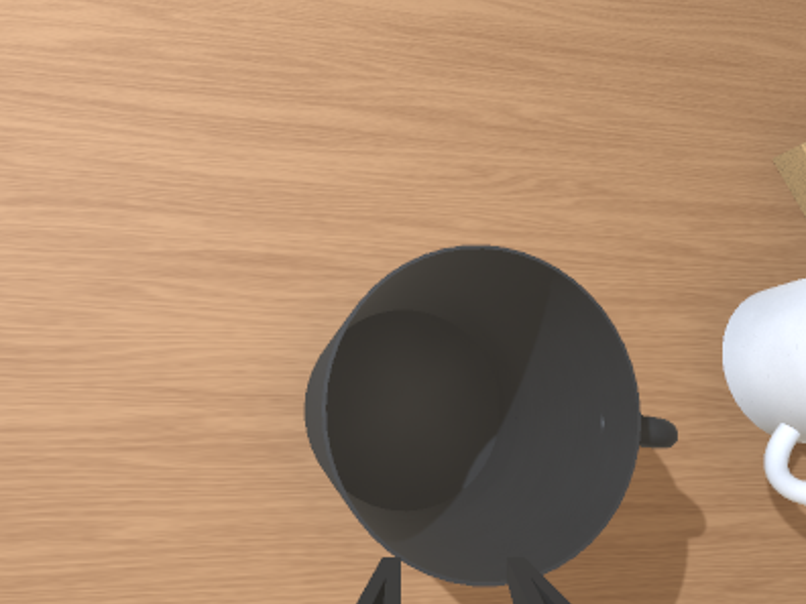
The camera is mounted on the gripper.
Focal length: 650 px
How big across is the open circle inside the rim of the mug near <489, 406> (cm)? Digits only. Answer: 9
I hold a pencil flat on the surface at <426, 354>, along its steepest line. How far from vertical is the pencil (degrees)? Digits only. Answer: 90
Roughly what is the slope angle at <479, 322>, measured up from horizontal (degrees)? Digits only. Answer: 89
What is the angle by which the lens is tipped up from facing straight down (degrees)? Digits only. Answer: 15
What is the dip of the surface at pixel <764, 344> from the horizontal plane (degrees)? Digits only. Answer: 88
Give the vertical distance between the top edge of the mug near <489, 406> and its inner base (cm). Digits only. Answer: 11
